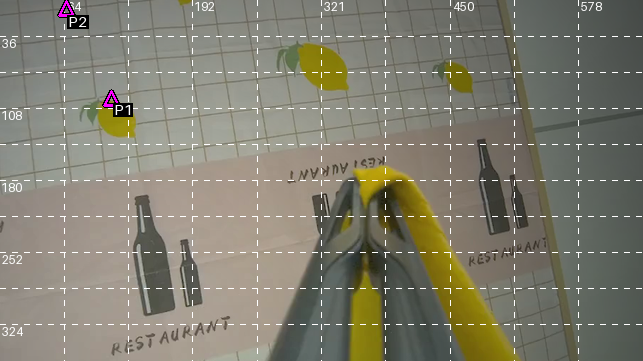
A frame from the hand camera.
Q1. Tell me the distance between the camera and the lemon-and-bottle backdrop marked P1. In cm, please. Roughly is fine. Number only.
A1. 55

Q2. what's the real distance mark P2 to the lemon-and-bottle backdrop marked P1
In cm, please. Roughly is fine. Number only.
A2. 16

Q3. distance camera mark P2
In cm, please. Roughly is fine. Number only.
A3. 54

